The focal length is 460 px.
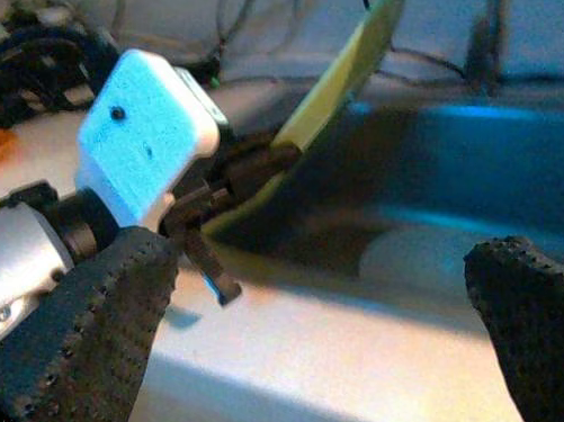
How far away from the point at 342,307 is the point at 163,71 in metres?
0.166

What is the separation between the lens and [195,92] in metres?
0.167

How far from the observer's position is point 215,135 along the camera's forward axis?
0.536 feet

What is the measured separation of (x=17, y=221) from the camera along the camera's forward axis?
18.1 cm

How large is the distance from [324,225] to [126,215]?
1.509 feet

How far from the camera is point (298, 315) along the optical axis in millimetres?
261

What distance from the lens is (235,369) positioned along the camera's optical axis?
0.769 feet

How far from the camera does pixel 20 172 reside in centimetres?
49.9

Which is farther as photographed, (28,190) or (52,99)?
(52,99)

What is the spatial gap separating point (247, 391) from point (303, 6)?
1.888 ft

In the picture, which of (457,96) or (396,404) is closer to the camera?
(396,404)

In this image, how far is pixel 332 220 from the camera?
0.631 metres

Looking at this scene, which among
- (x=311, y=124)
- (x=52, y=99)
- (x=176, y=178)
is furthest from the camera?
(x=52, y=99)

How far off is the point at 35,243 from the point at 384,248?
388 mm

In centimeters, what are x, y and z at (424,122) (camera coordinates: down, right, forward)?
(-11.1, 17.9, 55.7)

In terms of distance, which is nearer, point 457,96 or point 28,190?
point 28,190

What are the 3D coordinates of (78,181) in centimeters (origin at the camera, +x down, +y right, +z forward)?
(-1.4, -9.3, 20.9)

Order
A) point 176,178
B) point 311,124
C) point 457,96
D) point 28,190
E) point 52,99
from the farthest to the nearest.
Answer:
point 52,99 > point 457,96 > point 311,124 > point 28,190 > point 176,178

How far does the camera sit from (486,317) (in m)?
0.093

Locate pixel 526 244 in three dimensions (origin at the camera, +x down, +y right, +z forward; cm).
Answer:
(0.7, 4.9, 8.8)

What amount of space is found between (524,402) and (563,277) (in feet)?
0.083

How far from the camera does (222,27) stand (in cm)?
71.5

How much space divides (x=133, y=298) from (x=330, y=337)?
0.180m
